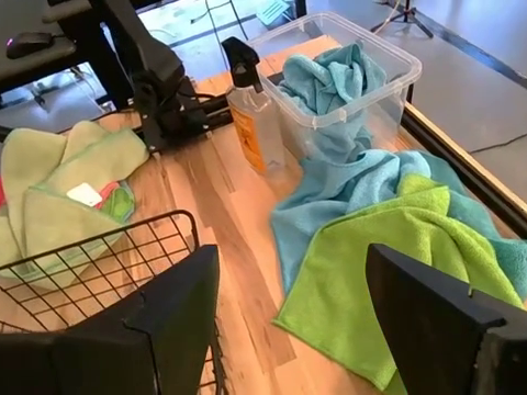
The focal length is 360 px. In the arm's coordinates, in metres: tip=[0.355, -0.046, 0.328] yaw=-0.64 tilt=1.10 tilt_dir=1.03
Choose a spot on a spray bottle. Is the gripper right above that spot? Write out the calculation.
Spray bottle: pixel (248, 104)
Spot straight below the gripper: below the image
Offset right in the image ~ -0.071 m
Offset up in the image ~ 0.368 m
Image right, in the arm's axes = (cos(yaw), sin(yaw)) = (cos(-0.64), sin(-0.64)) = (0.802, -0.597)
Image up, in the arm's axes = (-sin(yaw), cos(yaw)) = (0.597, 0.802)
Move = offset right * image right + offset up * image up = -0.071 * (0.802, -0.597) + 0.368 * (0.597, 0.802) = (0.163, 0.338) m
New position = tip + move = (0.355, -0.046) + (0.163, 0.338) = (0.518, 0.292) m
Length of the move = sqrt(0.163**2 + 0.338**2) = 0.375 m
Lined up (within 0.02 m)? 0.375 >= 0.02, so no
